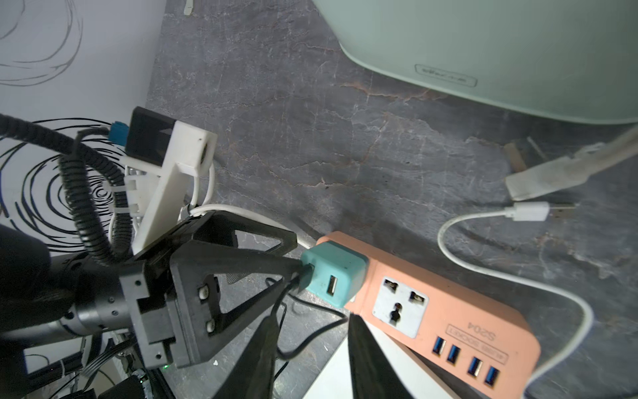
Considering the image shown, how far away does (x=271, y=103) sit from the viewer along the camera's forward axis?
27.2cm

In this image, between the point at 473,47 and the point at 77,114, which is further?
the point at 77,114

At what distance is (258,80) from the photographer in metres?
0.28

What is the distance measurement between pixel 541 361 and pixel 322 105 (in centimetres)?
26.0

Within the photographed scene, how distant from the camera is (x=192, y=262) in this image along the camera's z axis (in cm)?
12.5

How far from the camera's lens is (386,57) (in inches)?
6.35

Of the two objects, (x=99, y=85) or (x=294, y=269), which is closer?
(x=294, y=269)

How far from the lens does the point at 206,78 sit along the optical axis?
335mm

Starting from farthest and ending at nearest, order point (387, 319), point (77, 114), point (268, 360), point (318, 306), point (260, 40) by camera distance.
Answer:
point (77, 114)
point (260, 40)
point (318, 306)
point (387, 319)
point (268, 360)

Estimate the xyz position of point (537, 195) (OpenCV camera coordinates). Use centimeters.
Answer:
(13.0, -0.2, 12.9)

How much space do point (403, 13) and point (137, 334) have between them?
21.6cm

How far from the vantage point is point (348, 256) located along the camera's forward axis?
0.17 meters

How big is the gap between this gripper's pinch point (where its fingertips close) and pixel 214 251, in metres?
0.08

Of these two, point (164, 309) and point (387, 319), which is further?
point (387, 319)

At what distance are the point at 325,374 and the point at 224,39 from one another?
1.337 ft

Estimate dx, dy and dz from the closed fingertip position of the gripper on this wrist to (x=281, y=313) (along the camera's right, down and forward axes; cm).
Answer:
(-3.8, 7.7, 17.1)

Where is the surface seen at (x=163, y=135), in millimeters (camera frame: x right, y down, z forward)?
(-96, -38, 143)

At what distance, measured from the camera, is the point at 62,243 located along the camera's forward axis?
1.584 ft

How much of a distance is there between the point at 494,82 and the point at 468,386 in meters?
0.20

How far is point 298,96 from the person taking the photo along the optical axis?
25.2cm

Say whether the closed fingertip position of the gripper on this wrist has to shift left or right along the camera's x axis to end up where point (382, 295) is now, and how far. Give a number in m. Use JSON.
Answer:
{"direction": "right", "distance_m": 0.054}

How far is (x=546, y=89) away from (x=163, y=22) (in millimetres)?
532

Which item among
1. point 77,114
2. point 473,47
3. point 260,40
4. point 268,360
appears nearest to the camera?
point 268,360

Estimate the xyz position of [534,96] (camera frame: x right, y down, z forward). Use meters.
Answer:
(0.126, -0.054, 0.127)

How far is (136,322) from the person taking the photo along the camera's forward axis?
127 mm

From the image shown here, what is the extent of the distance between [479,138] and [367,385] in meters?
0.18

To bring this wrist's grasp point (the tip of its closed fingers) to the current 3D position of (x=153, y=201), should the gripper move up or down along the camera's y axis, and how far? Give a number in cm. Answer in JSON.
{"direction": "up", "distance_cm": 4.9}
